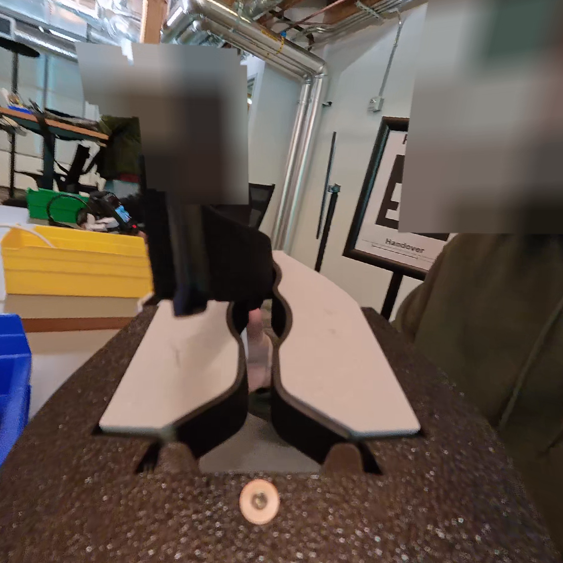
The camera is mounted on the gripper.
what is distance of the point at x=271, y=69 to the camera 3787 mm
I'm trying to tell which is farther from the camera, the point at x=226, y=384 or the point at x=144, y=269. the point at x=144, y=269
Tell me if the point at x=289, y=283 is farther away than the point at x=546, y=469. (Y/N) N
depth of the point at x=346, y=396 70 mm
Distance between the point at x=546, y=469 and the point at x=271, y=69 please 4408 mm
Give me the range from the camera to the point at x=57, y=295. 625 mm
